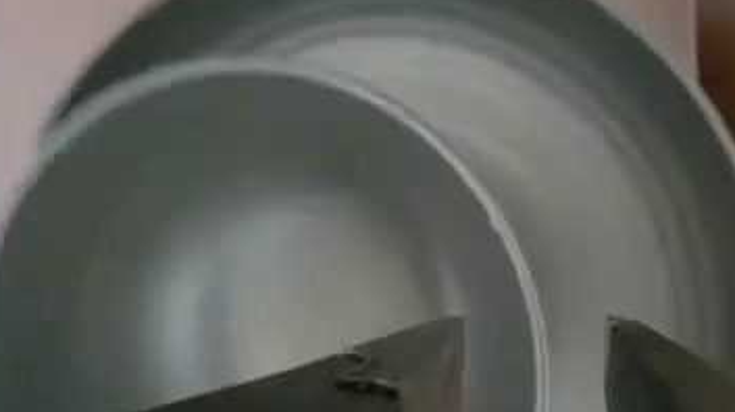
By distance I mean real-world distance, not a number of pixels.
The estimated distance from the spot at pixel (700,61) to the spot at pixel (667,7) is 0.021 metres.
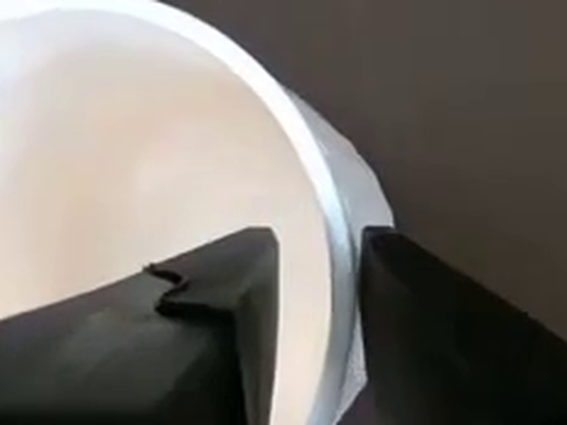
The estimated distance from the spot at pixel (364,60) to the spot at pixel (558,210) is 0.059 metres.
